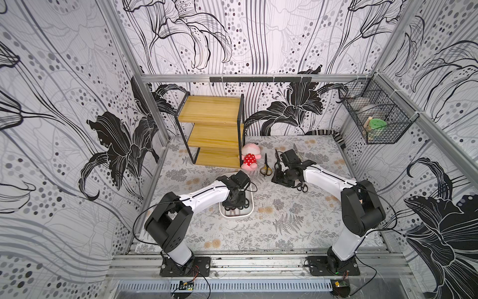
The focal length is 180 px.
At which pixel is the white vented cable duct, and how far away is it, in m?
(249, 285), 0.715 m
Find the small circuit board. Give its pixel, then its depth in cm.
(183, 285), 73.6 cm
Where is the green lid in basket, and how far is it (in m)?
(374, 123), 0.813 m
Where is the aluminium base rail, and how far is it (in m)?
(373, 265), 0.756 m
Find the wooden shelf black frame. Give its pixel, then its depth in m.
(211, 128), 1.064 m
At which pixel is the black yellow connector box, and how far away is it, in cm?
(341, 288), 71.8 cm
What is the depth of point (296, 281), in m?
0.729
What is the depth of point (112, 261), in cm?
77.6
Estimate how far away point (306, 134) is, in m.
1.254
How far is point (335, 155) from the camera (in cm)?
113.7
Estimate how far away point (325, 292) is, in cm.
69.5
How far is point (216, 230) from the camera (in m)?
0.853
